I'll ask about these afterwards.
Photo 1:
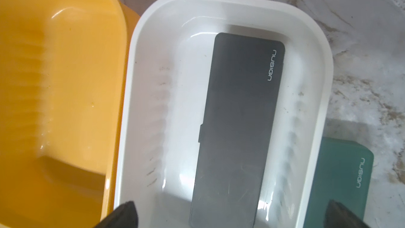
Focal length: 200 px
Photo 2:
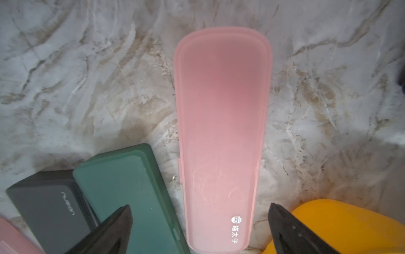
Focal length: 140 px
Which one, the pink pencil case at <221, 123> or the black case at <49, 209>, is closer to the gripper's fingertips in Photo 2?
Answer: pink pencil case
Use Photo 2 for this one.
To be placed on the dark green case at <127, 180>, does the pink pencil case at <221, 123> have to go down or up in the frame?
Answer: down
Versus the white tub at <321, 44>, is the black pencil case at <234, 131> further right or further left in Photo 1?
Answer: left
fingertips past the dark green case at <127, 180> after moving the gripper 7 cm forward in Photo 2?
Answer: Yes
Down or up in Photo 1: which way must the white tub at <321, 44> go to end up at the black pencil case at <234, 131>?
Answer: down
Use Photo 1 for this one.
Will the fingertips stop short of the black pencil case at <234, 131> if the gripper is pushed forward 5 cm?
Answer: Yes
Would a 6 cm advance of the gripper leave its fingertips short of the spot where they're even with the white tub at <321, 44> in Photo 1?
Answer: Yes
